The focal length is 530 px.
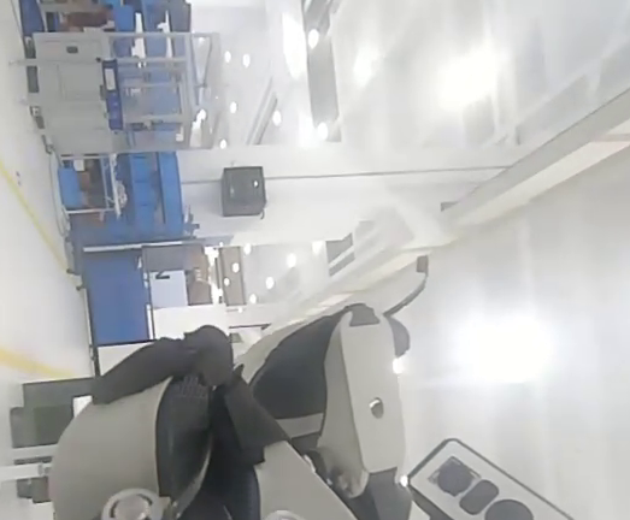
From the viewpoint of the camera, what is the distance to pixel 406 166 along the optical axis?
248.32 inches

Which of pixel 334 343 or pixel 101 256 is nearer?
pixel 334 343

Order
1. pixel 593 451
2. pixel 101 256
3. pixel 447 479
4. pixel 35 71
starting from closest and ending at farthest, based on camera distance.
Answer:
pixel 447 479 < pixel 593 451 < pixel 35 71 < pixel 101 256

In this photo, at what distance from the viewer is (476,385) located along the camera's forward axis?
5552mm

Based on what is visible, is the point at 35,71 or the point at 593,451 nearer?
the point at 593,451

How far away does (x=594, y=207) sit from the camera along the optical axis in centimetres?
486.6

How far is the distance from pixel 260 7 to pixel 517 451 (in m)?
5.688

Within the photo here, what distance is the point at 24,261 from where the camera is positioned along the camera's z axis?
159.35 inches

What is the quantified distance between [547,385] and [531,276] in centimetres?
97.1

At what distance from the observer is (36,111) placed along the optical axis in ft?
17.950

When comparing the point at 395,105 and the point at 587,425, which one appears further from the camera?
the point at 395,105

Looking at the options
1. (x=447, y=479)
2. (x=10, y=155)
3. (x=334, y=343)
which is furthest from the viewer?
(x=10, y=155)

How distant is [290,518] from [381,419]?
7.0cm

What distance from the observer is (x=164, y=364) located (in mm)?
121

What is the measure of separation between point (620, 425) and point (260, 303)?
4473mm

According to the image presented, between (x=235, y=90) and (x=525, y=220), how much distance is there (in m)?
3.763

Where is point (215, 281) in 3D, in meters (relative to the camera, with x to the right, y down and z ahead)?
(-1.363, 0.334, 7.199)

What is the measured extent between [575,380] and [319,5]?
5.052 m

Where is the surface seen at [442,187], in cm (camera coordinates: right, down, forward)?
(128.2, -64.2, 643.1)

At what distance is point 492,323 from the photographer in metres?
5.490

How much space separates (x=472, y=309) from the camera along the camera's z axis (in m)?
5.707

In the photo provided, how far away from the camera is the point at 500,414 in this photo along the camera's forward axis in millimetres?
5284

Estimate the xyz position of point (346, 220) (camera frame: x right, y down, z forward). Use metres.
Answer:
(0.299, -0.344, 6.623)
